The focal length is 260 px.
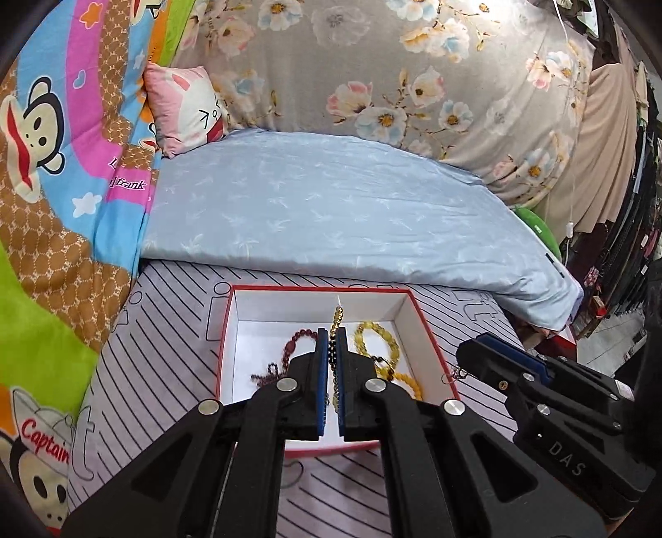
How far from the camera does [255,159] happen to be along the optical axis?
2.228 feet

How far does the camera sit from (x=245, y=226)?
0.415m

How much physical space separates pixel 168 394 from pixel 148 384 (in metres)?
0.029

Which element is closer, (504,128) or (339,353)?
(339,353)

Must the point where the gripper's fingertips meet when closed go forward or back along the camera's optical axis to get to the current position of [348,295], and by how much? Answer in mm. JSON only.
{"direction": "forward", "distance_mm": 182}

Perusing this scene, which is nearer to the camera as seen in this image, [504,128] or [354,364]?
[354,364]

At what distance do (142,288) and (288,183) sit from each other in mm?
405

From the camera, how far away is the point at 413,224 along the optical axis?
0.548 m

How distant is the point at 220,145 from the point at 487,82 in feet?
3.688

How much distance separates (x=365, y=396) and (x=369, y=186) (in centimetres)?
65.9

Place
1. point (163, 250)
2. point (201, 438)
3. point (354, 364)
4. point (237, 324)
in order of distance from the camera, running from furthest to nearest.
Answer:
point (163, 250) → point (237, 324) → point (354, 364) → point (201, 438)

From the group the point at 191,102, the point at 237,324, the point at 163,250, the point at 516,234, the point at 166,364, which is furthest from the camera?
the point at 516,234

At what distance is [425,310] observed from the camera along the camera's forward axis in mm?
389

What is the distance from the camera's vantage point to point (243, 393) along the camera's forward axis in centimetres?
23.9

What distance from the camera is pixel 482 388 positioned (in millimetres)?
284

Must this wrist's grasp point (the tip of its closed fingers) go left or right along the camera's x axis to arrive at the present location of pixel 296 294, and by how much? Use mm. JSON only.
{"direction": "left", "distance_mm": 41}

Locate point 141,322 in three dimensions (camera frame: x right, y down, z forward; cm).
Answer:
(-25.5, 7.2, 26.8)

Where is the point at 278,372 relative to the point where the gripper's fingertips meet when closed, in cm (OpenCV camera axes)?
(-6.0, 8.3, 13.7)

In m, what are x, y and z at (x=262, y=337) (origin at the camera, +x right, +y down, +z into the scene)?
(-0.085, 0.086, 0.302)

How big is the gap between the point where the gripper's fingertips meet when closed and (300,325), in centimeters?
20.4

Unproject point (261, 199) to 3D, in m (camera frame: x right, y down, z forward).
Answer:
(-0.145, -0.143, 0.498)

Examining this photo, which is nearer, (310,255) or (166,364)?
(166,364)

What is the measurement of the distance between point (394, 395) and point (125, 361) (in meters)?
0.316

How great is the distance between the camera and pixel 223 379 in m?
0.203

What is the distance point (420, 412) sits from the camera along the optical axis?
6.9 centimetres

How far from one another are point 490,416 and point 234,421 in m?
0.341

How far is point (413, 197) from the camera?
2.268ft
